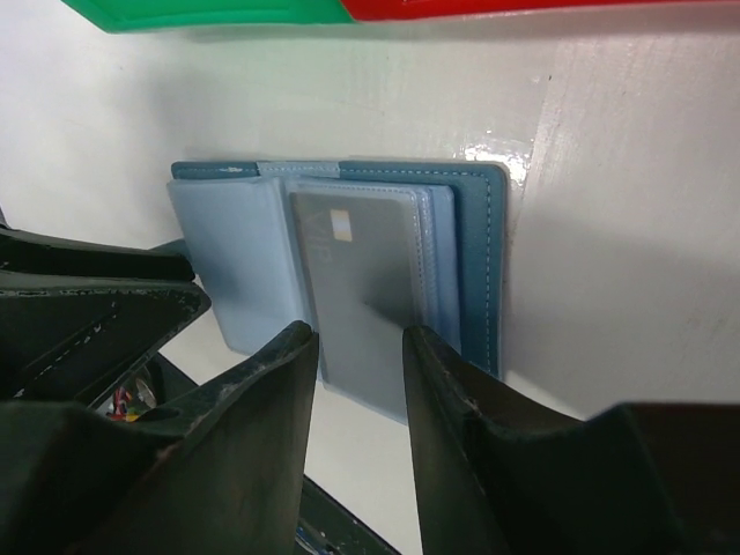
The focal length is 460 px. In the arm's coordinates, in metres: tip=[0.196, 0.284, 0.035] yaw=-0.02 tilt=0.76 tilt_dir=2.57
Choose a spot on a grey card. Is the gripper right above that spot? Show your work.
Grey card: pixel (359, 266)
Spot straight below the gripper: (382, 314)
Error right in the picture ≈ -0.010 m
Error up in the picture ≈ 0.016 m
Picture right, in the arm's axes = (cos(yaw), sin(yaw)) = (cos(-0.02), sin(-0.02)) = (1.000, -0.020)
Picture up, in the arm's axes = (-sin(yaw), cos(yaw)) = (0.020, 1.000)
Move = error right × picture right + error up × picture up = -0.010 × (1.000, -0.020) + 0.016 × (0.020, 1.000) = (-0.010, 0.016) m
Target = tip + move = (0.196, 0.284) + (-0.010, 0.016) = (0.186, 0.300) m
Distance to move = √((-0.010)² + 0.016²) = 0.019 m
Lined up (within 0.02 m)? 0.019 < 0.02, so yes
